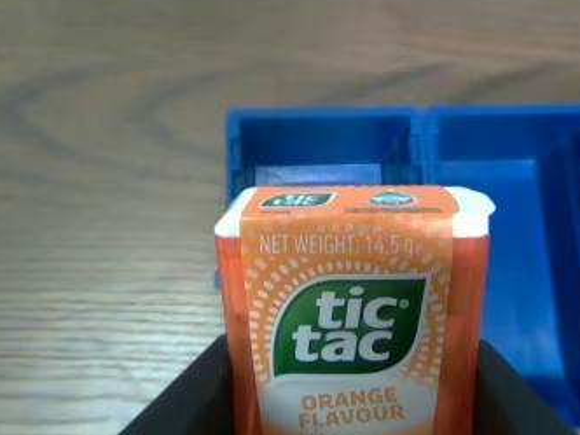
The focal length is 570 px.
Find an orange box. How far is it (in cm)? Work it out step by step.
Location: (352, 261)
Opposite edges: (227, 331), (479, 331)
Span in the image = 479 − 227 = 252 px
Physical span ≈ 3.6 cm
Depth = focal length × physical span / span in the image = 570 × 3.6 / 252 = 8.1 cm
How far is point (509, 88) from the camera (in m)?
0.39
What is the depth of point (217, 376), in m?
0.08
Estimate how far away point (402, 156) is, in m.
0.30
